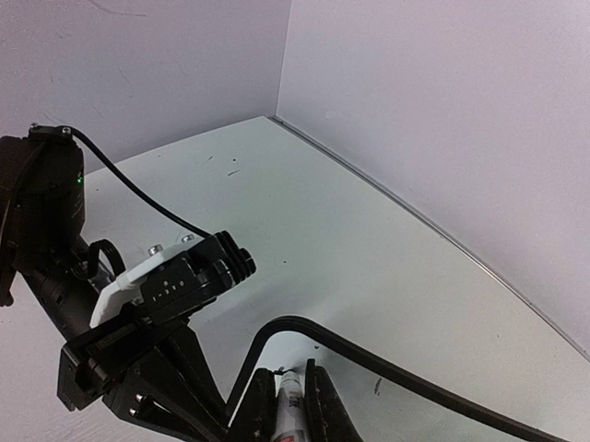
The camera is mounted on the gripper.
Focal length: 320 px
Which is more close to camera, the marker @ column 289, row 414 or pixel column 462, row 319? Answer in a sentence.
Checking the marker @ column 289, row 414 against pixel column 462, row 319, the one with less depth is the marker @ column 289, row 414.
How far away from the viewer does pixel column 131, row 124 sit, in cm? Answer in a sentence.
The camera sees pixel column 131, row 124 at a depth of 52.2 centimeters.
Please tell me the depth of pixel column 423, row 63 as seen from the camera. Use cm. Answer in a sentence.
The depth of pixel column 423, row 63 is 43.7 centimeters.
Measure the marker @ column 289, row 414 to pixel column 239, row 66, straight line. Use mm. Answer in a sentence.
In the real scene, the marker @ column 289, row 414 and pixel column 239, row 66 are separated by 664 millimeters, point to point.
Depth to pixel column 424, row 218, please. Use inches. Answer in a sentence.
Along the camera's viewing axis, pixel column 424, row 218 is 21.5 inches out.
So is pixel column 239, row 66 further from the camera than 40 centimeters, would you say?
yep
